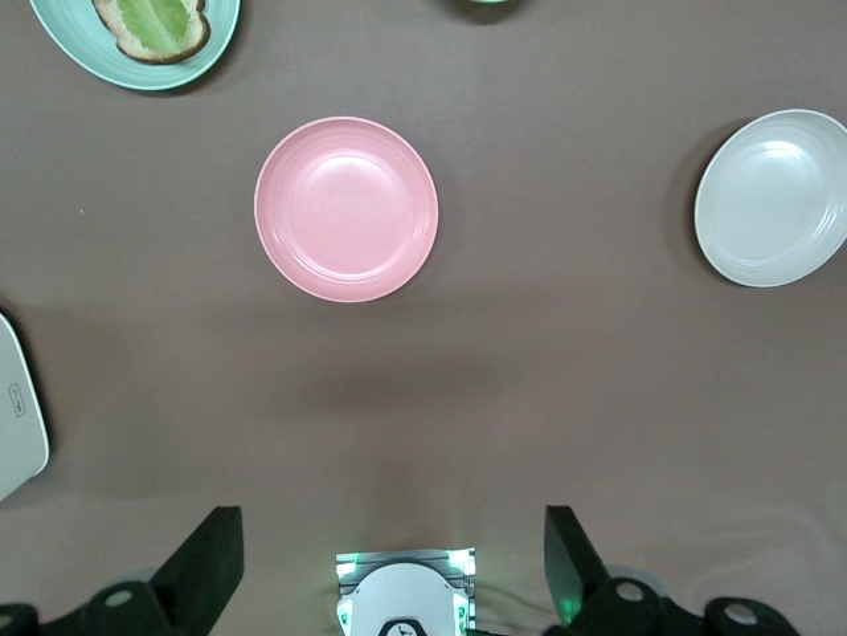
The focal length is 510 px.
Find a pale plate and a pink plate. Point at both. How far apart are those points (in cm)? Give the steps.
Pale plate: at (772, 195), depth ≈ 58.6 cm
Pink plate: at (346, 191), depth ≈ 56.8 cm
Gap across the image ≈ 48.8 cm
Depth gap = 58.6 - 56.8 = 1.8 cm
Distance = √(gap across the image² + depth gap²) = √(48.8² + 1.8²) = 48.8 cm
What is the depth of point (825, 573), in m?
0.764
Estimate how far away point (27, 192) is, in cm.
55.3
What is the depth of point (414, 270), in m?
0.577
